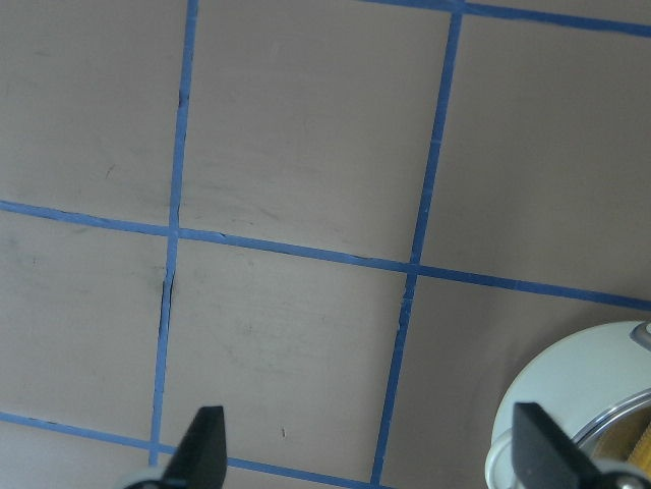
| 3D dist the spot at pixel (67,176) to the spot at pixel (480,287) (centimeters) | 42 |
| 3D dist the spot at pixel (285,373) to the spot at pixel (629,248) (centimeters) | 35 |
| 3D dist the spot at pixel (167,309) to the spot at pixel (435,277) (centimeters) | 27 |
| distance from camera to the spot at pixel (480,287) (centimeters) | 45 |
| the spot at pixel (371,102) z-depth (centimeters) | 43 |
| the spot at pixel (435,277) depth from viewpoint (centimeters) | 45 |
